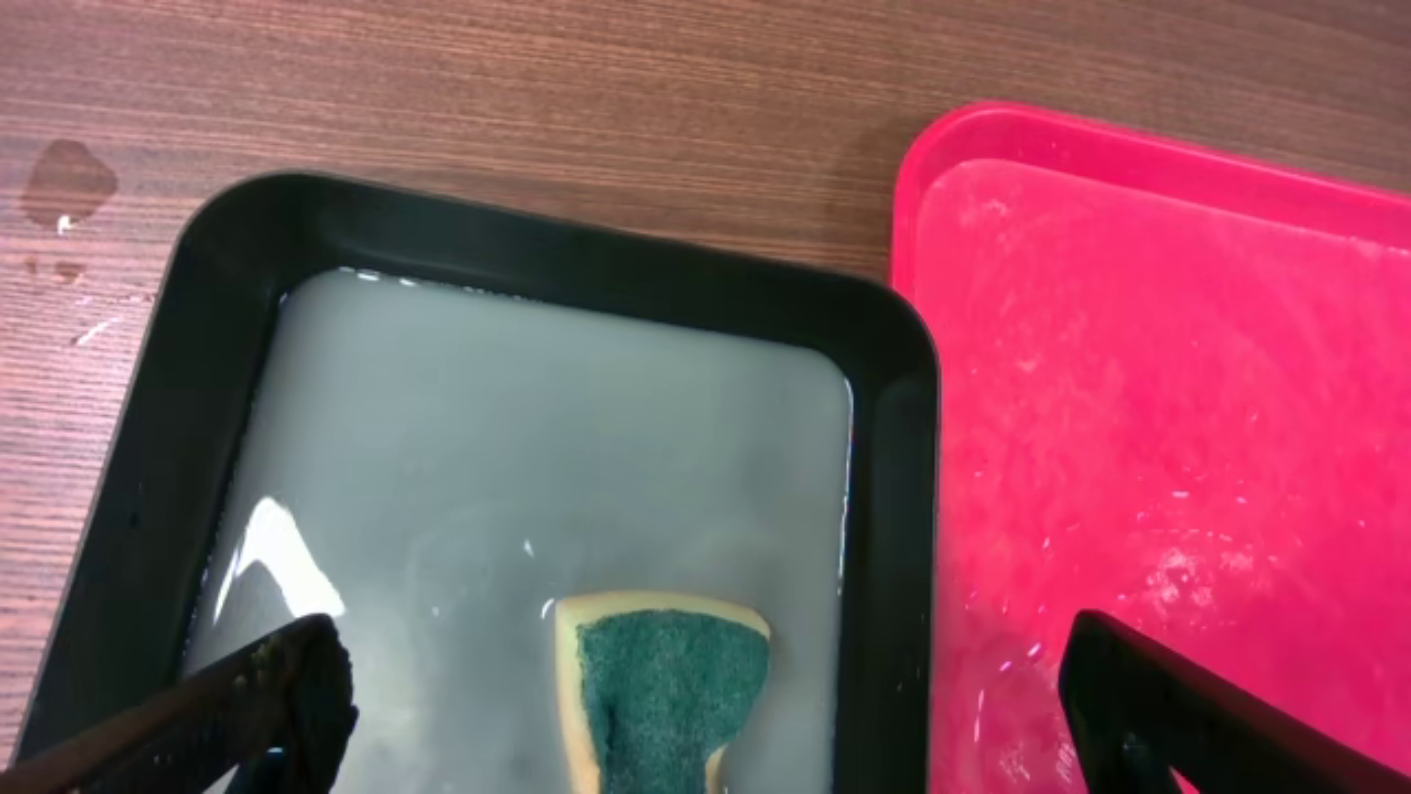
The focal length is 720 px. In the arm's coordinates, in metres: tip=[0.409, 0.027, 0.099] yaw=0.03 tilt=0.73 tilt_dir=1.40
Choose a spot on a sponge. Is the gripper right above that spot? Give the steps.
Sponge: pixel (658, 684)
Going straight down, the gripper lands at: (642, 623)
Offset right in the picture ≈ 0.005 m
Offset up in the picture ≈ -0.014 m
Picture right, in the arm's axes = (cos(yaw), sin(yaw)) = (cos(0.03), sin(0.03)) = (1.000, 0.030)
Picture up, in the arm's axes = (-sin(yaw), cos(yaw)) = (-0.030, 1.000)
Move = offset right · picture right + offset up · picture up = 0.005 · (1.000, 0.030) + (-0.014) · (-0.030, 1.000) = (0.005, -0.014) m
Goal = tip + move = (0.409, 0.027) + (0.005, -0.014) = (0.414, 0.013) m
Length of the move = √(0.005² + (-0.014)²) = 0.015 m
Lined up (within 0.02 m)? 0.015 < 0.02, so yes
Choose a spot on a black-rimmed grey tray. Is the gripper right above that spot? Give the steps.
Black-rimmed grey tray: pixel (552, 232)
Going straight down, the gripper lands at: (642, 623)
Offset right in the picture ≈ -0.026 m
Offset up in the picture ≈ 0.094 m
Picture right, in the arm's axes = (cos(yaw), sin(yaw)) = (cos(0.03), sin(0.03)) = (1.000, 0.030)
Picture up, in the arm's axes = (-sin(yaw), cos(yaw)) = (-0.030, 1.000)
Move = offset right · picture right + offset up · picture up = -0.026 · (1.000, 0.030) + 0.094 · (-0.030, 1.000) = (-0.029, 0.093) m
Goal = tip + move = (0.409, 0.027) + (-0.029, 0.093) = (0.380, 0.120) m
Length of the move = √((-0.029)² + 0.093²) = 0.097 m
Lined up (within 0.02 m)? 0.097 ≥ 0.02, so no
